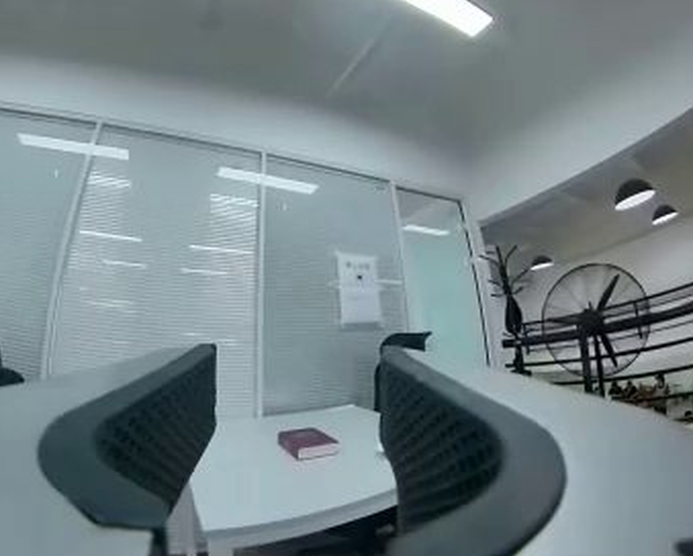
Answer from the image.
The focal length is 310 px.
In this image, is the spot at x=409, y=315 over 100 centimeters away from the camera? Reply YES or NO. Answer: YES
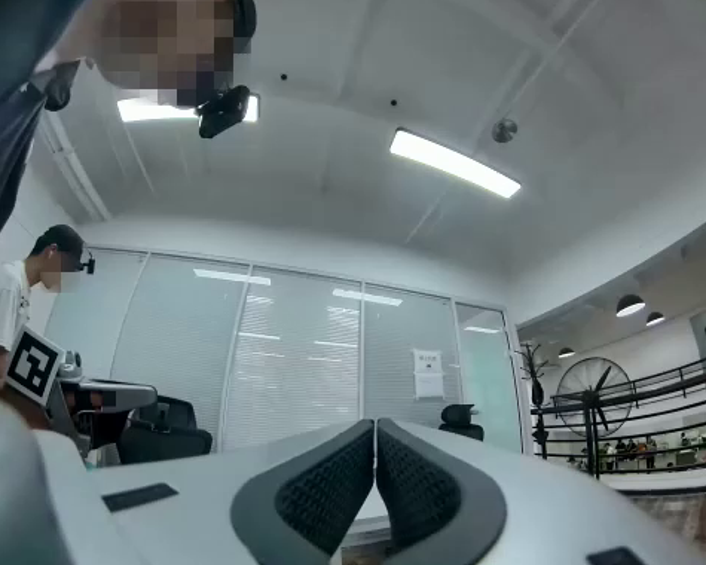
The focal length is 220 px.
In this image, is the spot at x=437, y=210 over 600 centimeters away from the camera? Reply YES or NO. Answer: NO
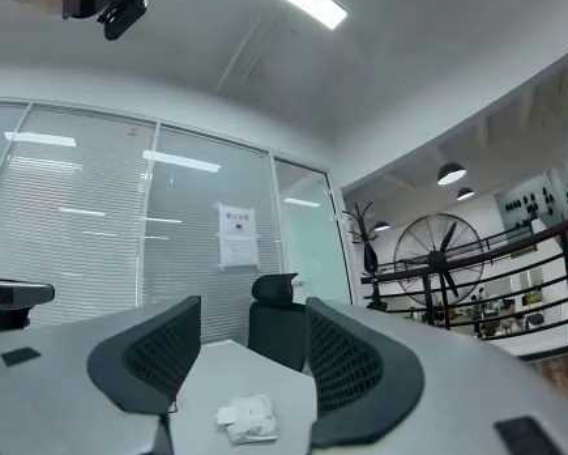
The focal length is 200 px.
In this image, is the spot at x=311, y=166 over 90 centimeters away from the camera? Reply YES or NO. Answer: YES
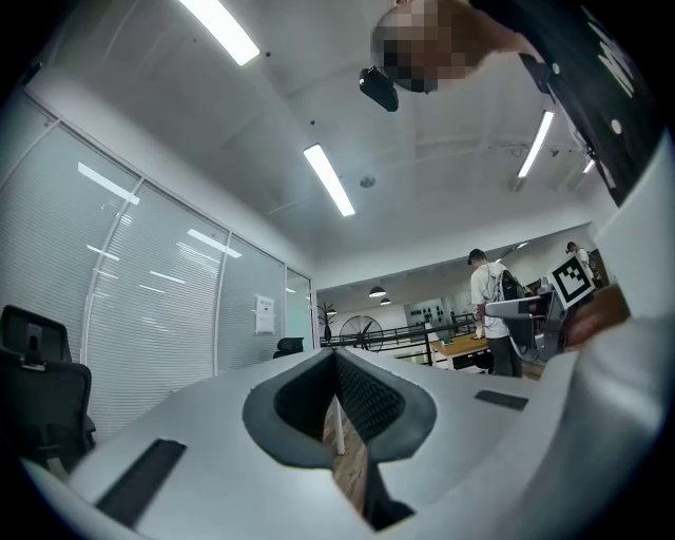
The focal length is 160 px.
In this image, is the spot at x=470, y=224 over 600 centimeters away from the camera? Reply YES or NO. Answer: NO
